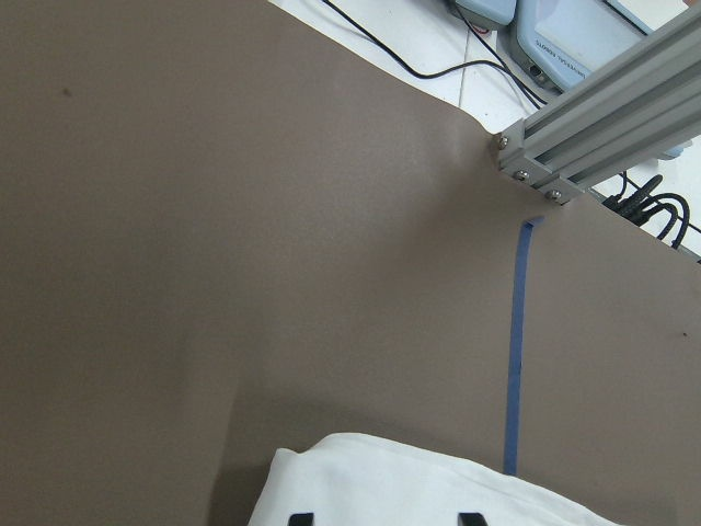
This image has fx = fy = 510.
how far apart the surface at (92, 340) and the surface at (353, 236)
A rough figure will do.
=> about 14 cm
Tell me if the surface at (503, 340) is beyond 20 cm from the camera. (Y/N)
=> Y
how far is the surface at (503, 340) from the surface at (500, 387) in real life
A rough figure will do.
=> about 3 cm
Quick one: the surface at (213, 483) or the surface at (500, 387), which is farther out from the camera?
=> the surface at (500, 387)
